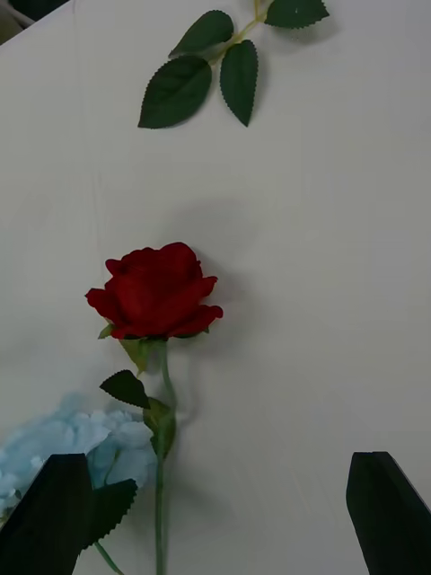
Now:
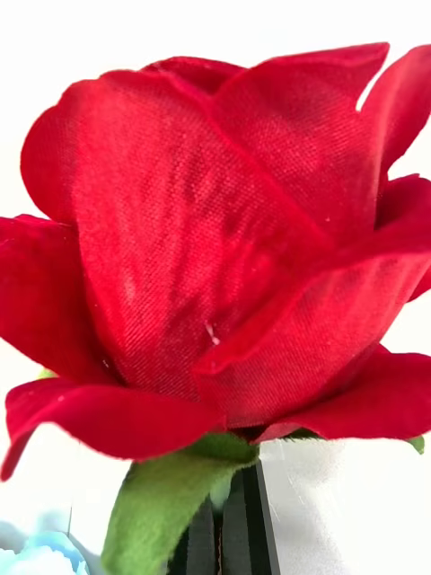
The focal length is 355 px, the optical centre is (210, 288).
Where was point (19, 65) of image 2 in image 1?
[56, 229]
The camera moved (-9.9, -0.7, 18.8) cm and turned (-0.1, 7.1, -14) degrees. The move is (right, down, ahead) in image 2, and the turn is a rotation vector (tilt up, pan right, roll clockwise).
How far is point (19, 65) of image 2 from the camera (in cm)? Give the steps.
Same point in image 1: (56, 229)
Lens distortion: small
Without the rotation = (56, 229) rotated by (0.1, -7.1, 14) degrees = (22, 181)
Disparity in y = 181 - 65 = 116 px
Pixels from centre = 181 - 288 = -107 px
Depth = (focal length * move down - pixels from centre * move ahead) / disparity = (355 * (-0.7) - (-107) * 18.8) / 116 = (-248.5 - (-2011.6)) / 116 = 1763.1 / 116 = 15.2 cm
